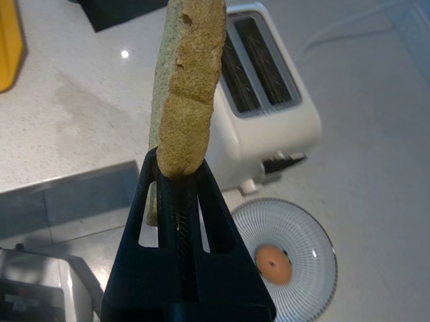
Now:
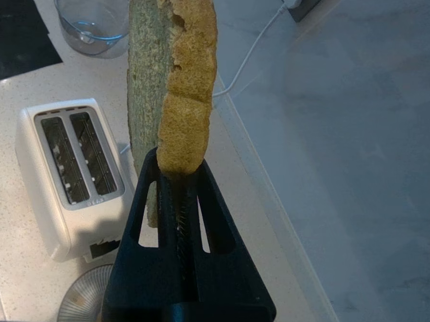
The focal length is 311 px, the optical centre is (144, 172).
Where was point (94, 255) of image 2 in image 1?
[268, 171]
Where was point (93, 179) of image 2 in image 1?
[264, 87]
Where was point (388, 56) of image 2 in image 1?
out of view
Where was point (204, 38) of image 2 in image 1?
moved
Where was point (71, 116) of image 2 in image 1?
[235, 24]
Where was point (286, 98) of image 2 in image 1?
out of view
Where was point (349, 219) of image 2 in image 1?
out of view
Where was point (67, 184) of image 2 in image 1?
[236, 93]
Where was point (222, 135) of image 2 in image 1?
[405, 61]
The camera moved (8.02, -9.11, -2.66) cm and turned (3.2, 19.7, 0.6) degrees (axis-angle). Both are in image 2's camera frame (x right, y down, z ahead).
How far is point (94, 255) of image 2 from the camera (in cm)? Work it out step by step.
Same point in image 1: (268, 171)
Lens distortion: small
Without the rotation = (268, 171) rotated by (-3.2, -19.7, -0.6) degrees = (155, 187)
Parallax in y = 187 - 255 = -68 px
Pixels from centre = 187 - 172 = 15 px
Depth = (focal length × move down - pixels from centre × move ahead) / parallax = (311 × (-9.11) - 15 × (-2.66)) / (-68) = (-2833.21 - (-39.9)) / (-68) = -2793.31 / (-68) = 41.1 cm
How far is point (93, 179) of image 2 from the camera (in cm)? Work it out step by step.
Same point in image 1: (264, 87)
Lens distortion: small
Without the rotation = (264, 87) rotated by (-3.2, -19.7, -0.6) degrees = (150, 110)
Parallax in y = 110 - 179 = -69 px
Pixels from centre = 110 - 172 = -62 px
Depth = (focal length × move down - pixels from centre × move ahead) / parallax = (311 × (-9.11) - (-62) × (-2.66)) / (-69) = (-2833.21 - 164.92) / (-69) = -2998.13 / (-69) = 43.5 cm
